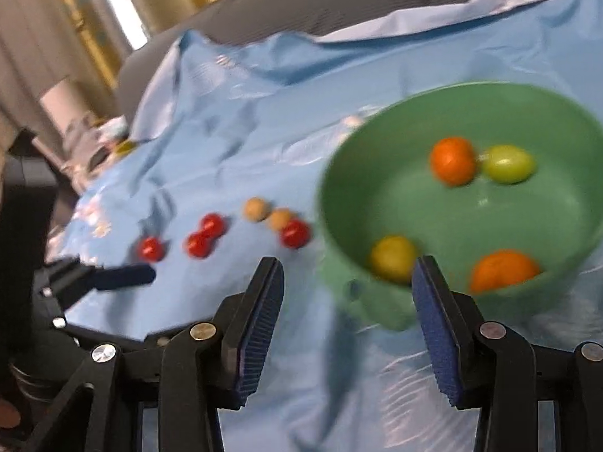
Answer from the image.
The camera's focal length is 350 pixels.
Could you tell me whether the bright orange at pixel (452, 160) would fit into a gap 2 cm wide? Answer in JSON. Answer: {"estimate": false}
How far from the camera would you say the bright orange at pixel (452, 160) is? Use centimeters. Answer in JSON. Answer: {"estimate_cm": 28.3}
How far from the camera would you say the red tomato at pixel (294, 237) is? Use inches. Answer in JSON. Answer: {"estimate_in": 12.1}
